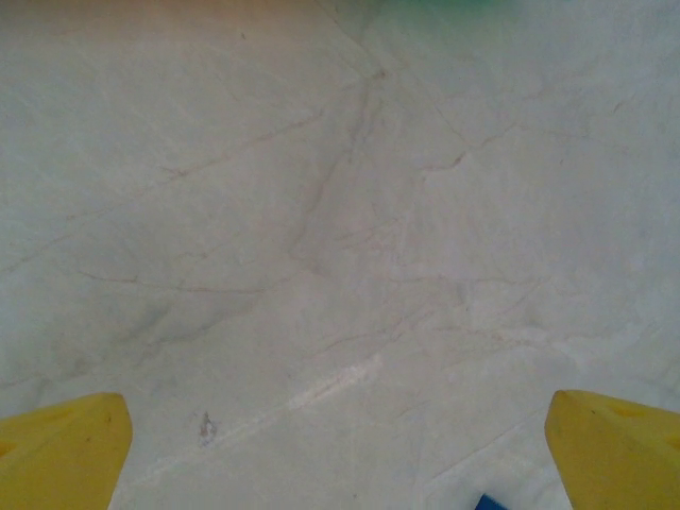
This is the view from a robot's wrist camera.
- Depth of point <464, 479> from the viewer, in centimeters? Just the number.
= 20.5
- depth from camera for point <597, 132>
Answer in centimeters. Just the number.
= 24.8
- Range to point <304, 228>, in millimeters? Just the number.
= 165
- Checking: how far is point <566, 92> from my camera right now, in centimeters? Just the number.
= 23.5
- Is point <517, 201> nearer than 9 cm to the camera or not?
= no
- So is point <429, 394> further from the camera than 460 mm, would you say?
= no
